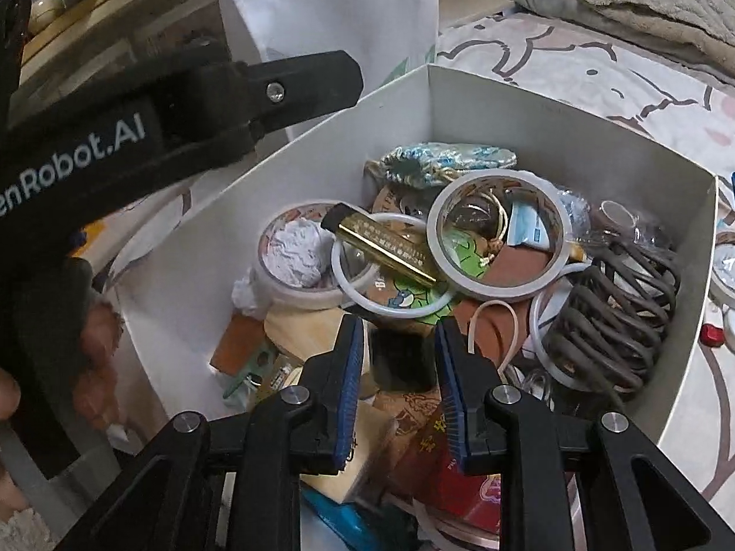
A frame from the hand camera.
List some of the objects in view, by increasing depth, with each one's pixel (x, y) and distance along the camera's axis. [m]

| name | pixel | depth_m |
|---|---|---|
| red packet | [427, 472] | 0.118 |
| black coiled cable | [609, 333] | 0.151 |
| white plastic ring | [535, 339] | 0.190 |
| white plastic ring | [351, 293] | 0.203 |
| white box | [176, 306] | 0.204 |
| tape roll | [327, 295] | 0.205 |
| tape roll | [554, 213] | 0.220 |
| gold black lighter | [385, 246] | 0.223 |

